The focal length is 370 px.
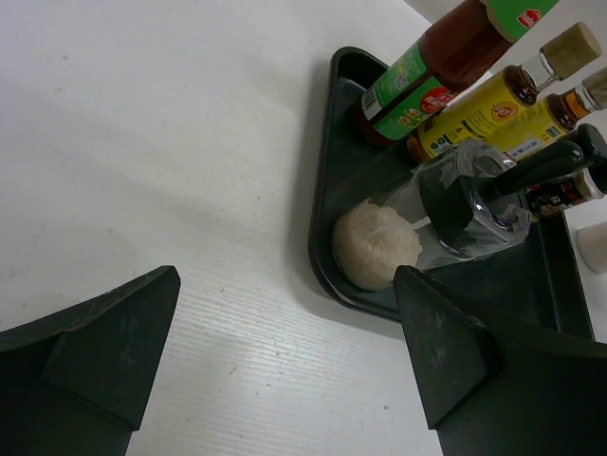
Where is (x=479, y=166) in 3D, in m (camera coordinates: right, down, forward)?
(0.096, -0.035, 0.192)

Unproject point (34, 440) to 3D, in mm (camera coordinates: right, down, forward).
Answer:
(-52, 41, 73)

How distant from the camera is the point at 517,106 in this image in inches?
11.17

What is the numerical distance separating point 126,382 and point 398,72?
0.902 feet

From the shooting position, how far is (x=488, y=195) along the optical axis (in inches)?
7.25

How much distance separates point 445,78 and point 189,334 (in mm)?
241

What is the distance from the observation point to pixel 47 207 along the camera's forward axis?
0.184 meters

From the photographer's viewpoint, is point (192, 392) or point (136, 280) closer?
point (136, 280)

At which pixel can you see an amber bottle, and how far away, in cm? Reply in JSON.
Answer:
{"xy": [478, 106], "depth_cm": 29.8}

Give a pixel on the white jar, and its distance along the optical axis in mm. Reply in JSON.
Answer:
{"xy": [377, 243], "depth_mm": 239}

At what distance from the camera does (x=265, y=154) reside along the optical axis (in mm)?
267

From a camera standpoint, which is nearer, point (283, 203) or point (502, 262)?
point (283, 203)

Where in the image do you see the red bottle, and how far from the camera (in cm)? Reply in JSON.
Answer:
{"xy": [432, 62], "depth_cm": 26.1}

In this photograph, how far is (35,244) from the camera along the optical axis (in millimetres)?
176

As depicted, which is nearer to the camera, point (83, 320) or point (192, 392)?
point (83, 320)

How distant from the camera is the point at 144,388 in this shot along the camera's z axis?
0.393ft

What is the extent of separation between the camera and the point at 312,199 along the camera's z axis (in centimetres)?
27.6

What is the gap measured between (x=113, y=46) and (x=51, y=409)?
0.233m

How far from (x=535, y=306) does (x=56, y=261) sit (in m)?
0.422

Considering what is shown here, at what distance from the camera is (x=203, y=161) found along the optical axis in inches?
9.41
